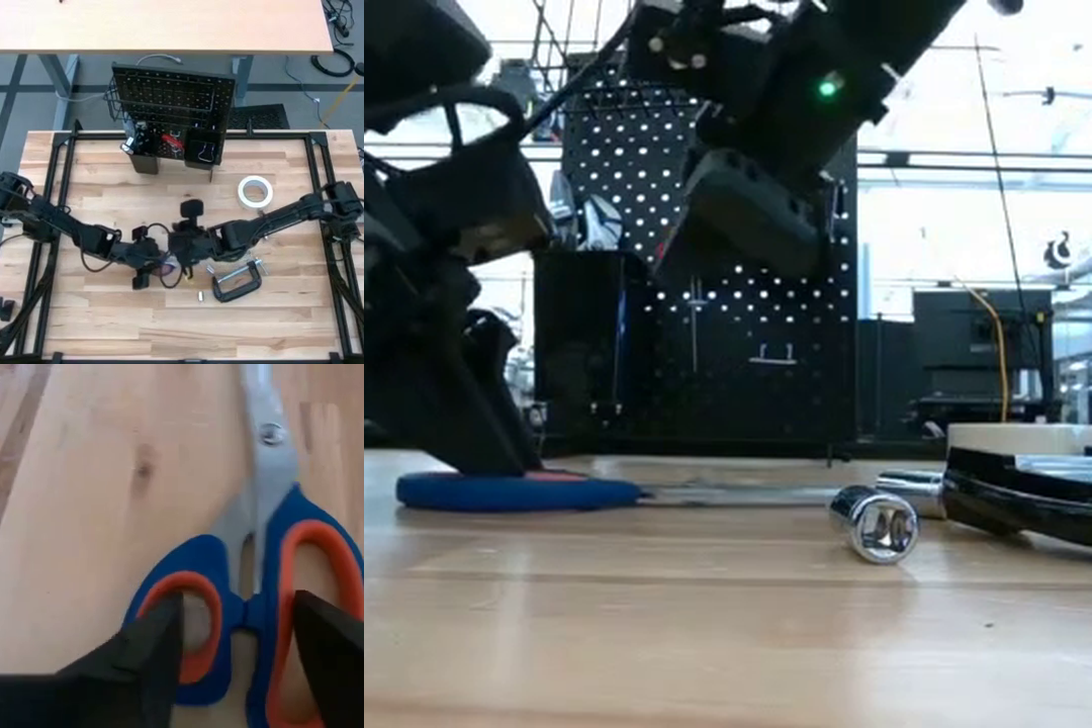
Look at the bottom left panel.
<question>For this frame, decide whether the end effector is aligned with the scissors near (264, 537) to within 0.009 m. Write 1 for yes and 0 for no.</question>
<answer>0</answer>
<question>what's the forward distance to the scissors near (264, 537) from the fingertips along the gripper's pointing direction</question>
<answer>Around 1.4 cm.</answer>
